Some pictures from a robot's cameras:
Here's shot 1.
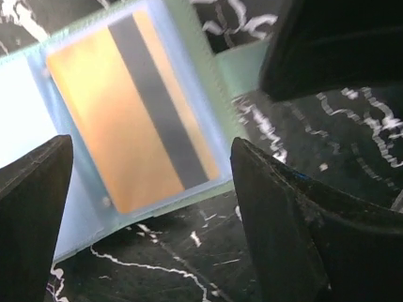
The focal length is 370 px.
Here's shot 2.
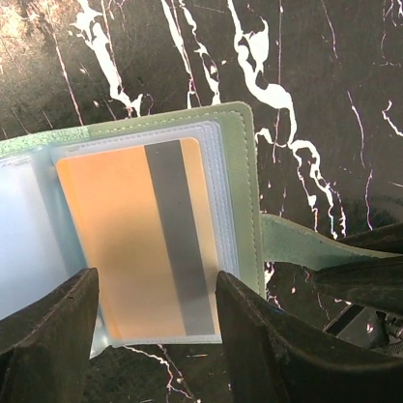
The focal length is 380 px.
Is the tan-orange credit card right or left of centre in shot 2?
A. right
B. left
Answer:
B.
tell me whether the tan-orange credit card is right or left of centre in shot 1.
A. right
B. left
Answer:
B.
